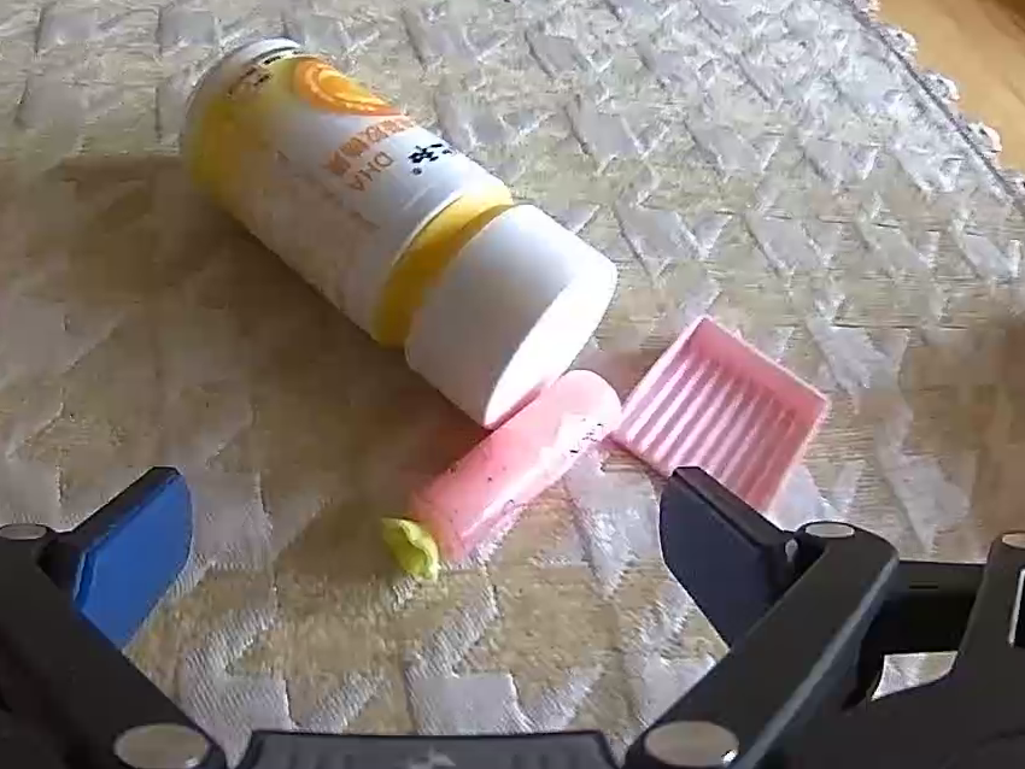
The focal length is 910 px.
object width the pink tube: 0.016 m
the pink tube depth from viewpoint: 0.183 m
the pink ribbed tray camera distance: 0.210 m
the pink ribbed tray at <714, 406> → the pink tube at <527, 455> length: 0.056 m
